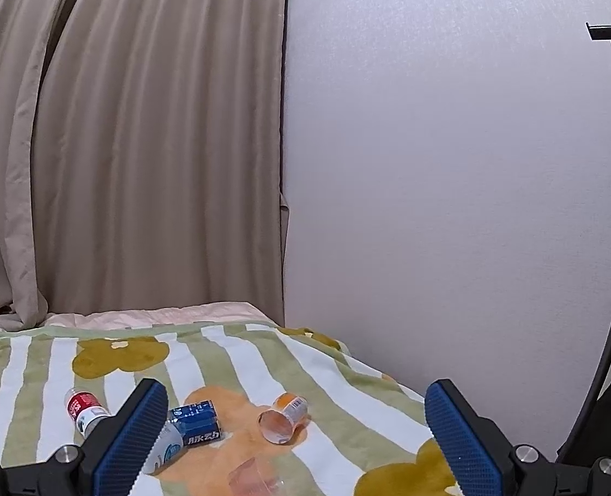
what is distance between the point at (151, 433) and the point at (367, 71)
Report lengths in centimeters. 103.6
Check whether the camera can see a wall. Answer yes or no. Yes.
